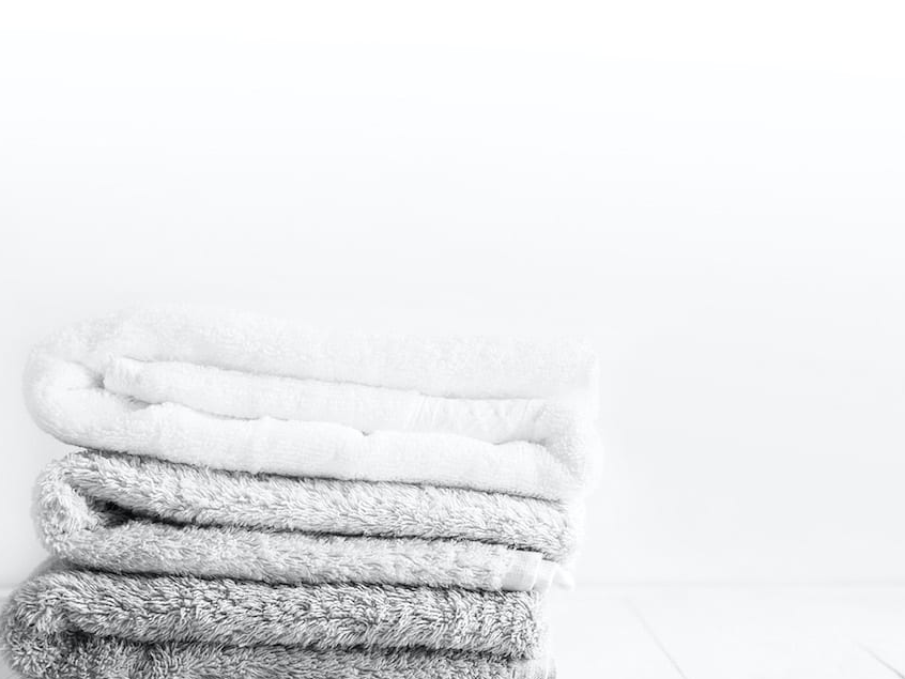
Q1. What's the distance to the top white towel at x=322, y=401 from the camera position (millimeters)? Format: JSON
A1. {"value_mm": 1044}

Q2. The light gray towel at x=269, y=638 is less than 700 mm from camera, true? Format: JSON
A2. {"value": false}

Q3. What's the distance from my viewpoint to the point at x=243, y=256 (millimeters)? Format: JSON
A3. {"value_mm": 1282}

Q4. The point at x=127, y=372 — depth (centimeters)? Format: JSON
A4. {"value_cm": 102.2}

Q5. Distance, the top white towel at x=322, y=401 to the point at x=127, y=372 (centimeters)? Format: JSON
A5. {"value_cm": 10.7}

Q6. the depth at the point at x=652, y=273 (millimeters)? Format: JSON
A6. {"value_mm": 1332}

